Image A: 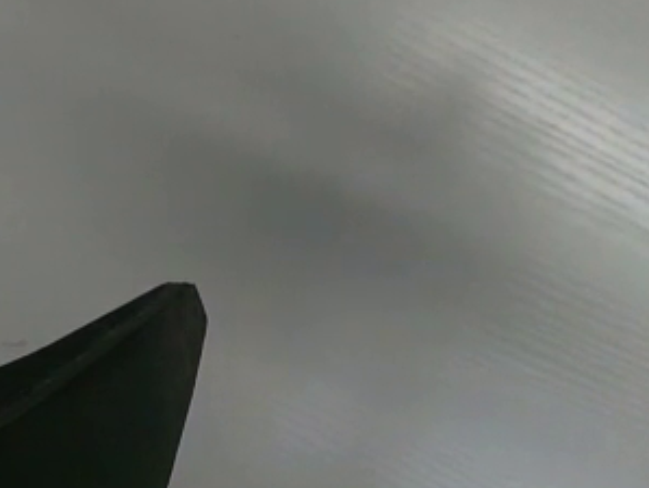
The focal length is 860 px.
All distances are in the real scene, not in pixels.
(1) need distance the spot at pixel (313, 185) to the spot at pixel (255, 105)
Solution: 4 cm
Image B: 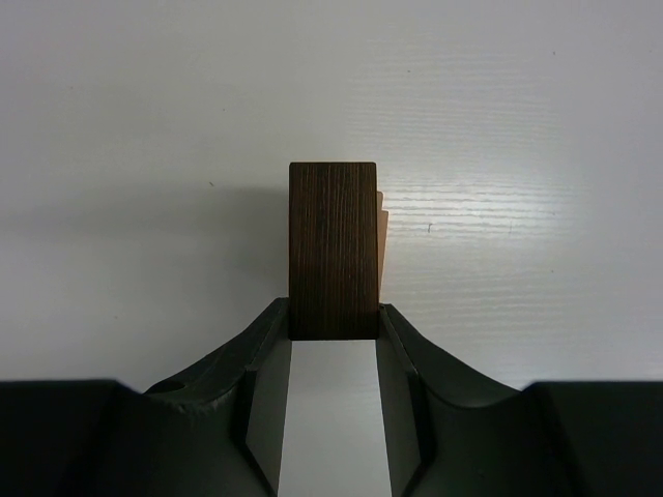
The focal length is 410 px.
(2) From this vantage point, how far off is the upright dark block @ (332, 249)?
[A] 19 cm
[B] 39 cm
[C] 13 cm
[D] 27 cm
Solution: [C] 13 cm
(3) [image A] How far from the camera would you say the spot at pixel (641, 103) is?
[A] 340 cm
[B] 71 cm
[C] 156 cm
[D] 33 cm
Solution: [D] 33 cm
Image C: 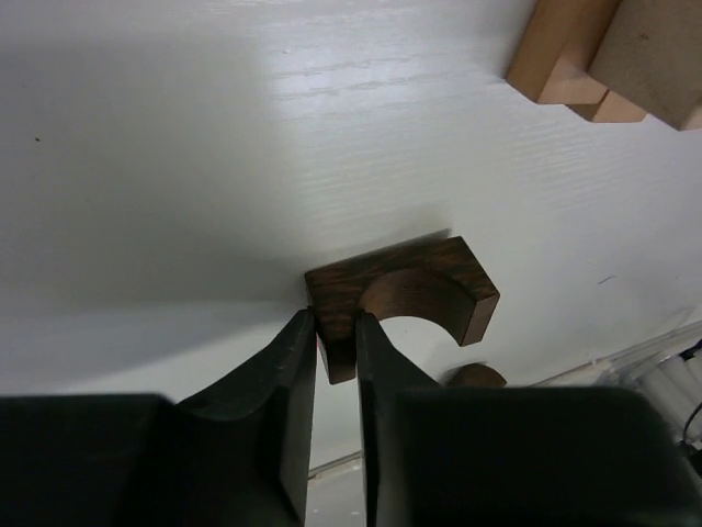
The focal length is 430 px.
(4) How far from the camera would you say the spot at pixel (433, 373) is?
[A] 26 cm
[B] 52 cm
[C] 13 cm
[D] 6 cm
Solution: [A] 26 cm
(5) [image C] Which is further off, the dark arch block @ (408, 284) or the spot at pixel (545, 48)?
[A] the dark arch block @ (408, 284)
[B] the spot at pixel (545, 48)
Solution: [A] the dark arch block @ (408, 284)
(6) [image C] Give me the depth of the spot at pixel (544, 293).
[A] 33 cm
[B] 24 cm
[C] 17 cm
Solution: [B] 24 cm
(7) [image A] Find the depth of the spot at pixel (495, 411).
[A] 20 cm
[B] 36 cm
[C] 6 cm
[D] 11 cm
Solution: [B] 36 cm
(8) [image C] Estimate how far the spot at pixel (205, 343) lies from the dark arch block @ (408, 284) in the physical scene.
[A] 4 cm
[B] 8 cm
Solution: [B] 8 cm
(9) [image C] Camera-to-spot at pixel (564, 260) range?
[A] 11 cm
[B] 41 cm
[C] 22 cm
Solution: [C] 22 cm
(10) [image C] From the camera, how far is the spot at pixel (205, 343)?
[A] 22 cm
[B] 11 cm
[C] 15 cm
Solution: [C] 15 cm
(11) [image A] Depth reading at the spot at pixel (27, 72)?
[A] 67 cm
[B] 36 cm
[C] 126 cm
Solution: [B] 36 cm
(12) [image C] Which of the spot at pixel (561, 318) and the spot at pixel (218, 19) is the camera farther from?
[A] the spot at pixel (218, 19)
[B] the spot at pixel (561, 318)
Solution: [B] the spot at pixel (561, 318)
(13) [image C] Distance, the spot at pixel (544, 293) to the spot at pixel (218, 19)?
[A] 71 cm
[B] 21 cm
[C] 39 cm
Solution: [B] 21 cm
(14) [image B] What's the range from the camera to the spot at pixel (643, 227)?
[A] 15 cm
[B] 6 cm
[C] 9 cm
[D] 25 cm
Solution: [D] 25 cm
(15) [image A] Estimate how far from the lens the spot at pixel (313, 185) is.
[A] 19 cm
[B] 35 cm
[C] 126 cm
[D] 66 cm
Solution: [B] 35 cm
